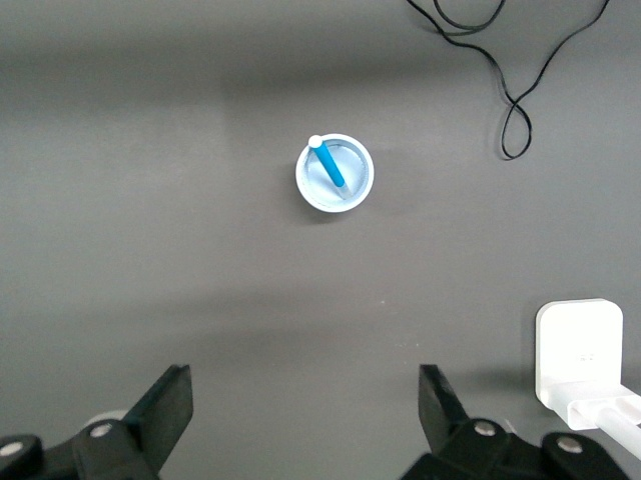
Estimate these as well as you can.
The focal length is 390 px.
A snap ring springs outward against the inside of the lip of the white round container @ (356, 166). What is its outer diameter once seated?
0.081 metres

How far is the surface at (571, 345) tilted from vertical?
89°

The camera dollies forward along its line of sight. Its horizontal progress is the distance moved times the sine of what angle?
9°

